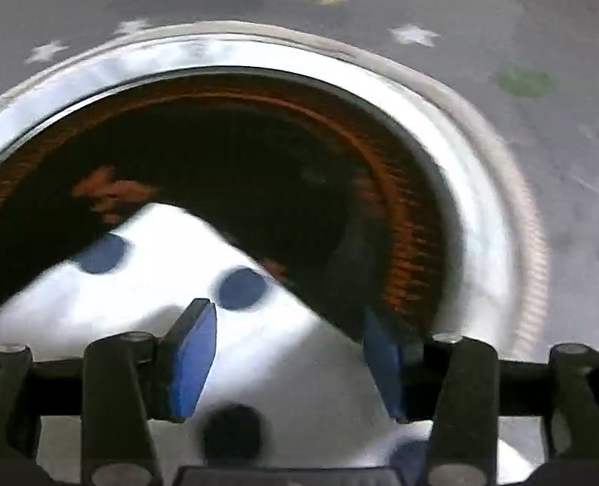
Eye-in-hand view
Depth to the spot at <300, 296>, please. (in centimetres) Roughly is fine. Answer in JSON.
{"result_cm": 21}

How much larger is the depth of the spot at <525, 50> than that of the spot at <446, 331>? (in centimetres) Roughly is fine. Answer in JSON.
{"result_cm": 11}

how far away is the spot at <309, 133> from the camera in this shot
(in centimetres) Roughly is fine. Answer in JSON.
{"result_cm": 27}

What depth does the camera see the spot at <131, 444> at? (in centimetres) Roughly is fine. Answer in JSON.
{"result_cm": 7}

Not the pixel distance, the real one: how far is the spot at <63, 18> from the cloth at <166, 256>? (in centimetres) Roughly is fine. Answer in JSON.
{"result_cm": 28}

